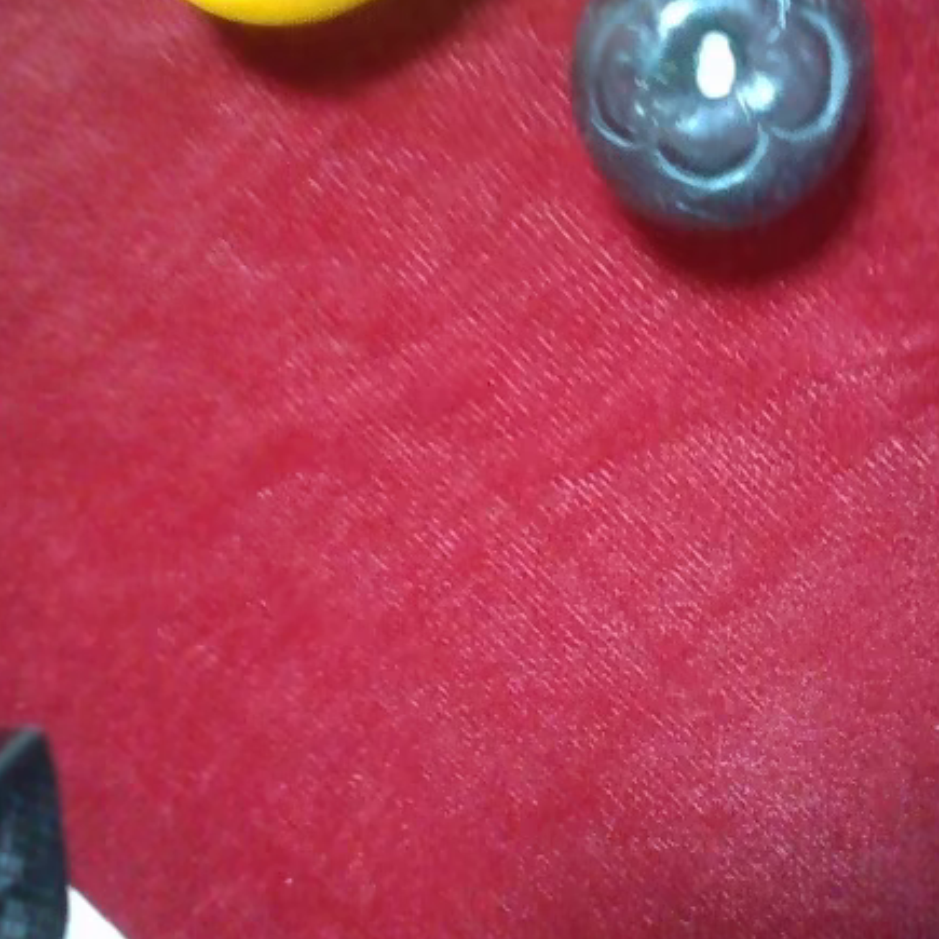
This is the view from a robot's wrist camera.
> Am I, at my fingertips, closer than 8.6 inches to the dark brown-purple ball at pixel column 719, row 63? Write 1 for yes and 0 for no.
1
